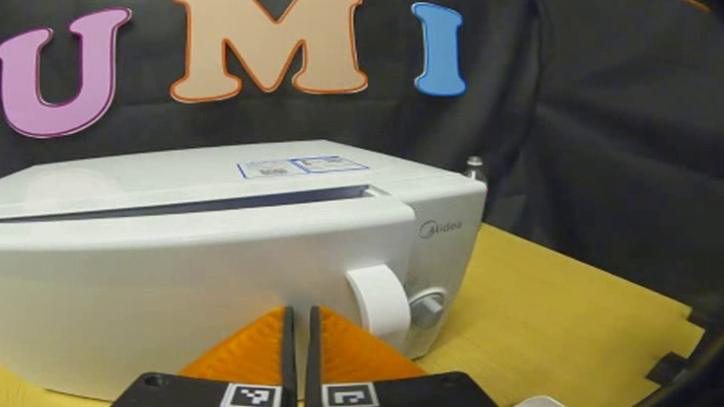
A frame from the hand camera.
How far into the scene is the closed white microwave oven at x=181, y=266, counting from the camera?
[1] 27 centimeters
[2] 12 centimeters
[3] 122 centimeters
[4] 57 centimeters
2
I'd like the distance from the camera to pixel x=279, y=111.
[1] 55 centimeters
[2] 96 centimeters
1
From this vantage point, how far off is pixel x=149, y=345?
[1] 3 centimeters
[2] 27 centimeters
[3] 13 centimeters
[4] 7 centimeters
3
